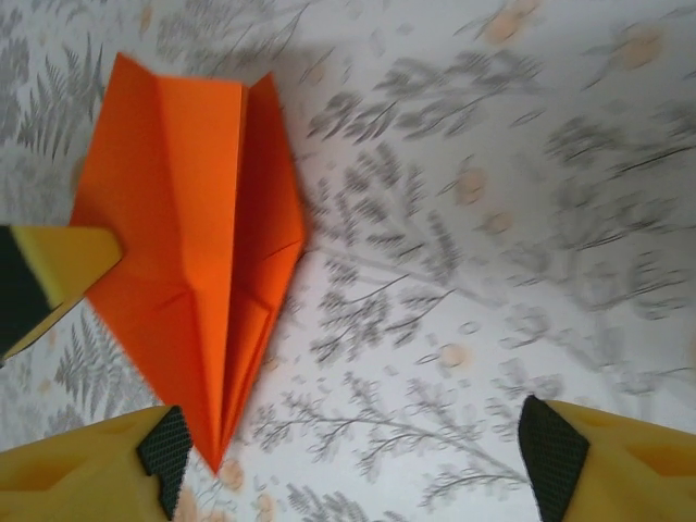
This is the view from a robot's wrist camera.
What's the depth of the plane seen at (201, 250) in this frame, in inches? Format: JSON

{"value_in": 7.9}

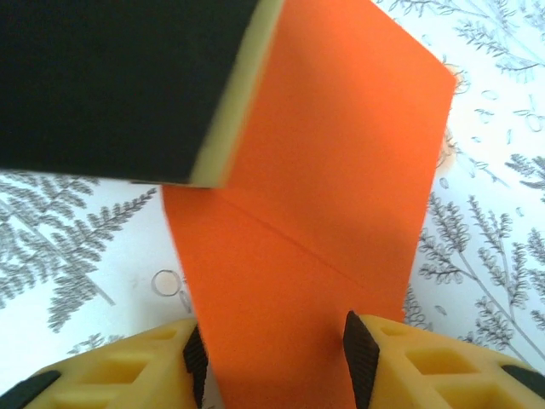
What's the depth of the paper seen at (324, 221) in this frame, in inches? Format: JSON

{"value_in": 4.4}

